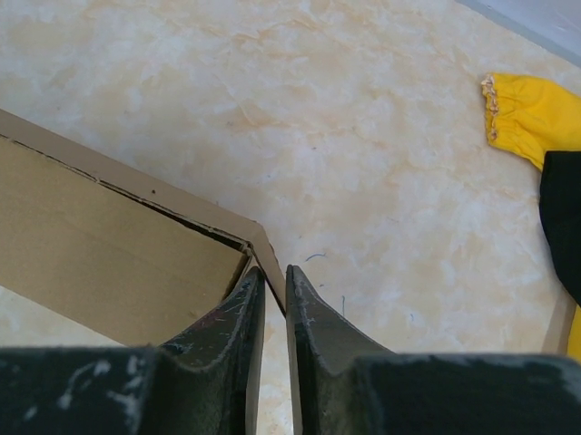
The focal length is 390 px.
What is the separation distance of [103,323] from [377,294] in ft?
0.834

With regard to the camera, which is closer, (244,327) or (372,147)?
(244,327)

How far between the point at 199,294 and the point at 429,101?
0.345 metres

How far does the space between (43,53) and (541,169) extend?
0.515 m

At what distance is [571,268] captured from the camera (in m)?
0.377

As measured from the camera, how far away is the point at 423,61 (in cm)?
42.9

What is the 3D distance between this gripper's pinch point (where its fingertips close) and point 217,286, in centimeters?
4.1

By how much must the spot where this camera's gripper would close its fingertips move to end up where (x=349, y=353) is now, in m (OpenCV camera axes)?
(0.017, 0.004, -0.076)

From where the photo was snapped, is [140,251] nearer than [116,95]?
Yes

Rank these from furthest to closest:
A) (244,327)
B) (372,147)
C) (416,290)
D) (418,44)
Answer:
(418,44) → (372,147) → (416,290) → (244,327)

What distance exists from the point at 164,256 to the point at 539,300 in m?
0.375

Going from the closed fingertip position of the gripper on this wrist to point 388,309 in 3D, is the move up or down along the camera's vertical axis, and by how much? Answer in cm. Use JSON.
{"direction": "down", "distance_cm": 6.5}

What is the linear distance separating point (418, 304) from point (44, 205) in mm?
318

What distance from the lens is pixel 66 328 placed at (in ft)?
1.100

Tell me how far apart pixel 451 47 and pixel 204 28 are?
270 millimetres

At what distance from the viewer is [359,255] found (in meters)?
0.377

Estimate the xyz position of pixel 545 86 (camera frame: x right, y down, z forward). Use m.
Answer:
(0.265, -0.137, 0.409)

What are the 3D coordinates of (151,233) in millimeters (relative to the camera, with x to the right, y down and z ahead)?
(-64, 7, 179)

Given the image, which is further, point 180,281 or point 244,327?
point 180,281

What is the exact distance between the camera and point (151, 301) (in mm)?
181

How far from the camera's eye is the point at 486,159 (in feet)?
1.354

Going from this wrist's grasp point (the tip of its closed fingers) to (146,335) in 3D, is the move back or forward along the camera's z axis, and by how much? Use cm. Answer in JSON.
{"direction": "forward", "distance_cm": 3.5}

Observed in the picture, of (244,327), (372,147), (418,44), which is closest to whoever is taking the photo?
(244,327)

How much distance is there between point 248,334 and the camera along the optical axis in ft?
0.277

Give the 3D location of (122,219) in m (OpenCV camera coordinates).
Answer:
(-0.077, 0.001, 0.178)

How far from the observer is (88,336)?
33.6cm

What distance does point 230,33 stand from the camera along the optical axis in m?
0.410
